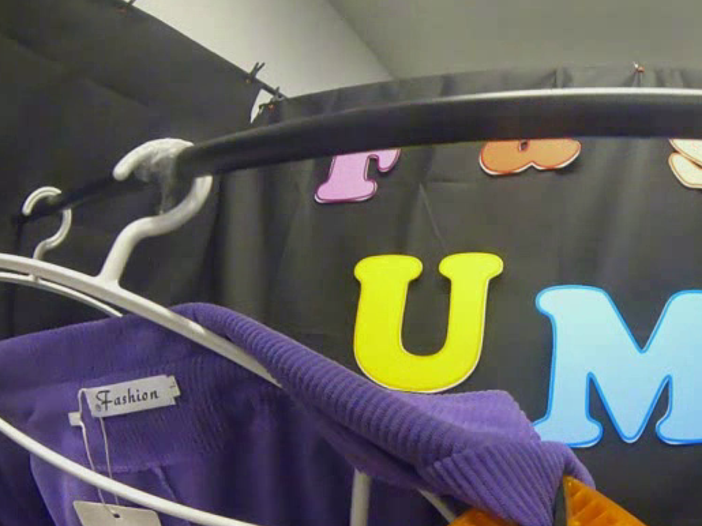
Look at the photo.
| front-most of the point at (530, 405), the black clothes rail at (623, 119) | The black clothes rail at (623, 119). |
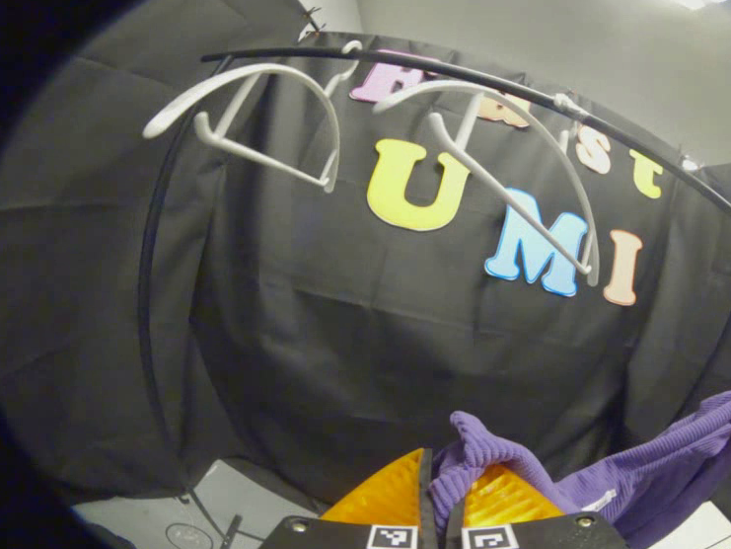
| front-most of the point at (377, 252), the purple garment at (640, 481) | The purple garment at (640, 481). |
